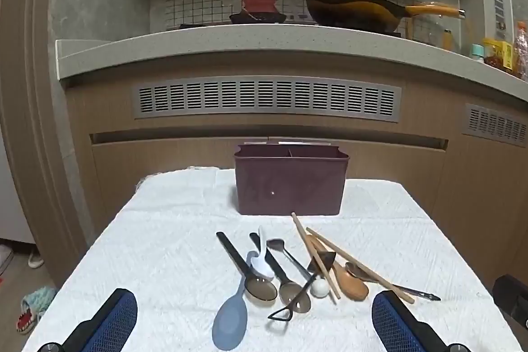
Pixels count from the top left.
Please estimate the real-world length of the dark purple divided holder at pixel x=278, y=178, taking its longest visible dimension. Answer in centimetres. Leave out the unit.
17.9
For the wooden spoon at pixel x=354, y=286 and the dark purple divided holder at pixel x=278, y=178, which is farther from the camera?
dark purple divided holder
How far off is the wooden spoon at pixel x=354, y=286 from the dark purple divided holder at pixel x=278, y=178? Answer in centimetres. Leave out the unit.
20.8
